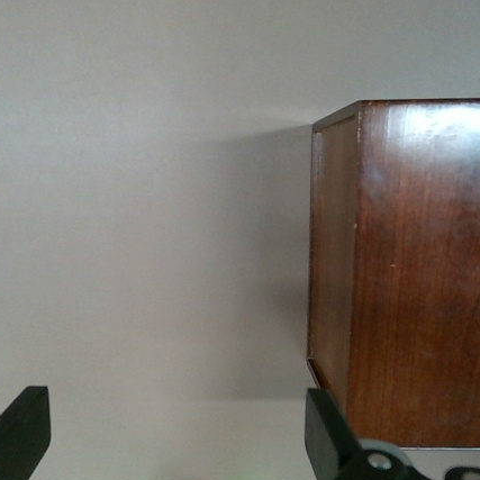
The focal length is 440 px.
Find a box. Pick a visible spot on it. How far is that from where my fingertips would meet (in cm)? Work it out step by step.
Where the fingertips would meet: at (177, 411), depth ~ 16.4 cm
Box: at (449, 277), depth ~ 40.7 cm
Forward = object depth - fingertip depth = 40.7 - 16.4 = 24.3 cm
Right of the fingertips ~ 24.0 cm
Down from the fingertips ~ -3.3 cm
Straight-line distance = sqrt(forward**2 + right**2 + down**2) = sqrt(24.3**2 + 24.0**2 + (-3.3)**2) = 34.3 cm
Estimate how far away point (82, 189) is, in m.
0.619
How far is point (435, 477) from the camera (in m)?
0.671
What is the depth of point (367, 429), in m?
0.437
